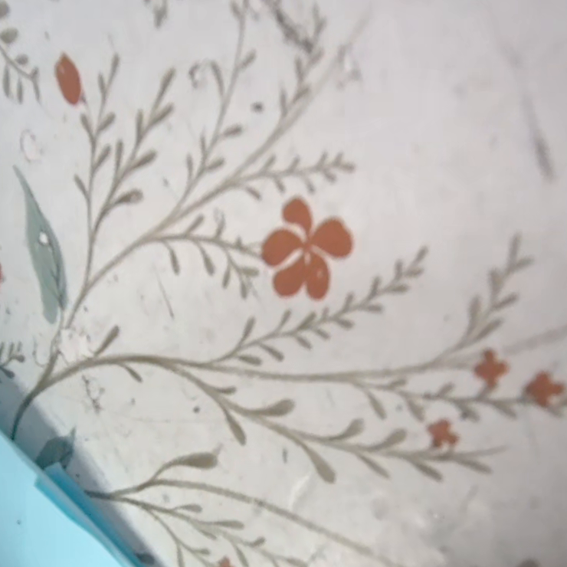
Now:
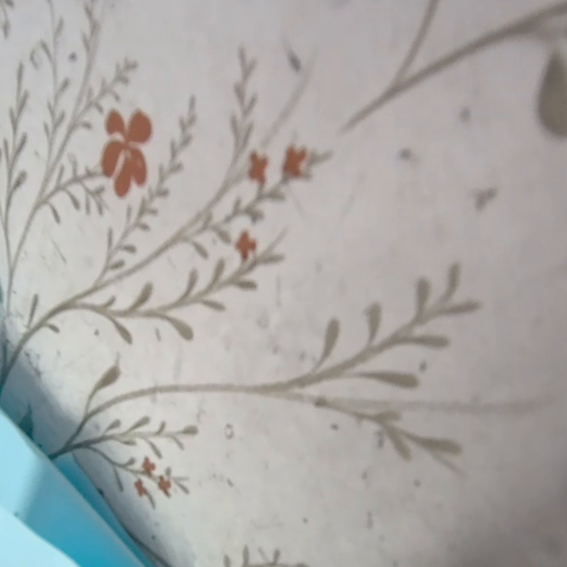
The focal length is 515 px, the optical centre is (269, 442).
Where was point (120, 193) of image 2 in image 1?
[281, 291]
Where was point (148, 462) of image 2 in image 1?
[227, 563]
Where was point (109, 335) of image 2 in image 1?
[215, 421]
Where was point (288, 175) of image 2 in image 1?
[530, 398]
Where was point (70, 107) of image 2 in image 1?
[235, 160]
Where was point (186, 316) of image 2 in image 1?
[332, 458]
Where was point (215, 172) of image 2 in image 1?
[428, 341]
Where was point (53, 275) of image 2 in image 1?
[150, 321]
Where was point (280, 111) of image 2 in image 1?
[545, 329]
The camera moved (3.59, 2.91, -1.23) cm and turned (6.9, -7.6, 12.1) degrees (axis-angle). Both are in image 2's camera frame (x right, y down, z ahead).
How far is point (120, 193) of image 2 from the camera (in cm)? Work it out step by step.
In image 1: (281, 291)
Lens distortion: small, but non-square pixels can throw off triangulation
Estimated depth ≈ 9.4 cm
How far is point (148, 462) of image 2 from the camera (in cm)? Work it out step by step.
In image 1: (227, 563)
Lens distortion: small, but non-square pixels can throw off triangulation
Estimated depth ≈ 10.7 cm
